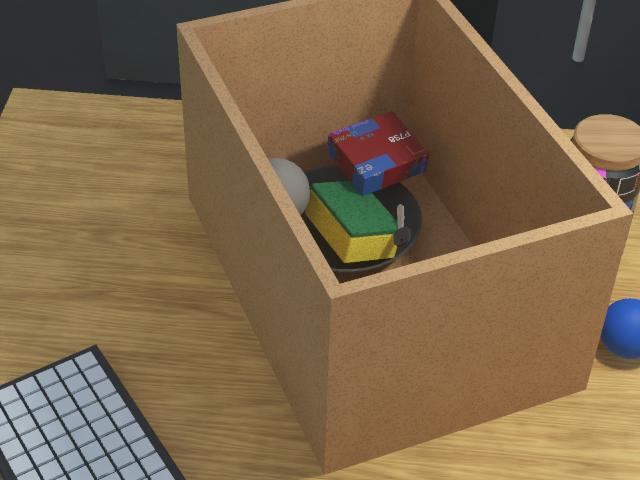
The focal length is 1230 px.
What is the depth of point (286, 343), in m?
1.062
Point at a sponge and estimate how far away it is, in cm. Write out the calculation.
Position in the image: (352, 222)
Edges: (323, 183), (383, 258)
Size in the image = √((383 − 323)² + (258 − 183)²) = 96 px
Real size ≈ 9.9 cm
Depth = focal length × real size ÷ size in the image = 1230 × 9.9 ÷ 96 = 126.8 cm
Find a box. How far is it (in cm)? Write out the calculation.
Position in the image: (377, 153)
Edges: (339, 167), (415, 138)
Size in the image = √((415 − 339)² + (167 − 138)²) = 81 px
Real size ≈ 8.3 cm
Depth = focal length × real size ÷ size in the image = 1230 × 8.3 ÷ 81 = 126.0 cm
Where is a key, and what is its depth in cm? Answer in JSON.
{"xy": [401, 232], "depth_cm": 118.1}
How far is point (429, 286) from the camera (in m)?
0.936
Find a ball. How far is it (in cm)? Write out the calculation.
Position in the image: (622, 328)
Edges: (620, 300), (620, 357)
Size in the image = 357 − 300 = 57 px
Real size ≈ 5.3 cm
Depth = focal length × real size ÷ size in the image = 1230 × 5.3 ÷ 57 = 114.4 cm
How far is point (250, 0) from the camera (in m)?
2.642
